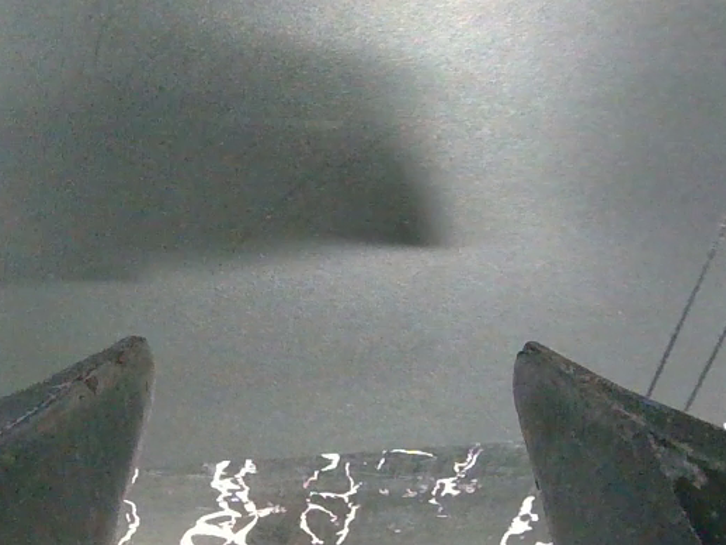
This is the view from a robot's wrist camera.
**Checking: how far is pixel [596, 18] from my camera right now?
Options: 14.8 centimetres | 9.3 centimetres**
14.8 centimetres

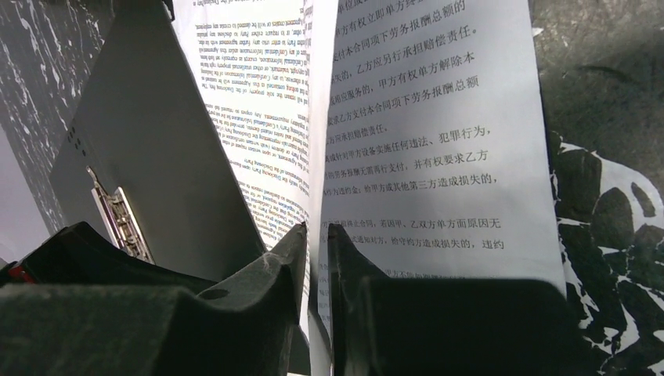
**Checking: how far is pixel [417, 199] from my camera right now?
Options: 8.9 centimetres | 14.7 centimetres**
14.7 centimetres

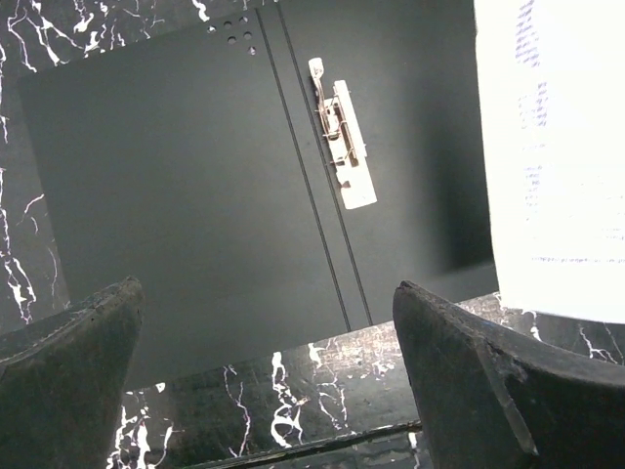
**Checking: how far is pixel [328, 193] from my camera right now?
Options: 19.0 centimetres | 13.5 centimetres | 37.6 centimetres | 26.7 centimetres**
37.6 centimetres

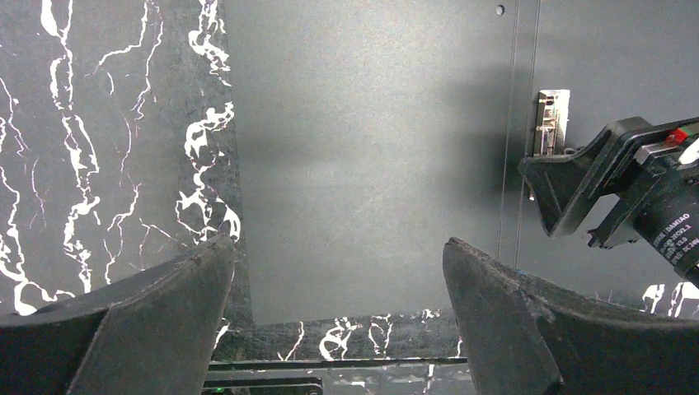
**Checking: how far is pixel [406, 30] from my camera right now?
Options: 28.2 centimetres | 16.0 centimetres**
28.2 centimetres

